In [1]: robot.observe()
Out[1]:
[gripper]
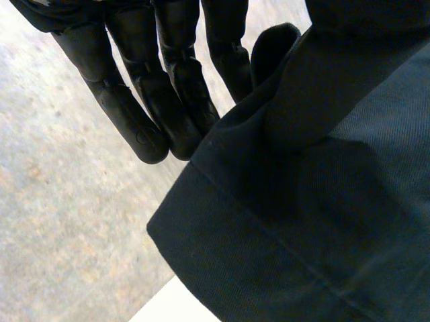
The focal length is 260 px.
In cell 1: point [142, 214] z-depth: 65.9 cm
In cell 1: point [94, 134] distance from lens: 63.0 cm
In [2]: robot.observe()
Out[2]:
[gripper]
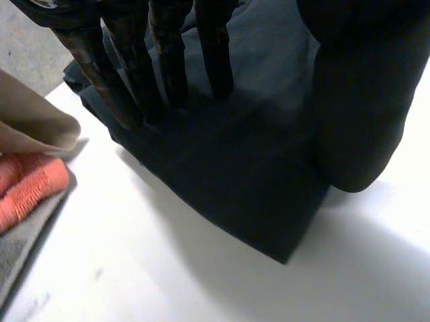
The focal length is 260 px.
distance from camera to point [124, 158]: 23.2 cm
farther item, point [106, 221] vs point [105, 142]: point [105, 142]
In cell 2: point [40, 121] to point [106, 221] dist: 14.4 cm
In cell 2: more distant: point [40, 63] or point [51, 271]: point [40, 63]
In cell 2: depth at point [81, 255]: 17.8 cm
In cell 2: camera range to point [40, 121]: 26.0 cm
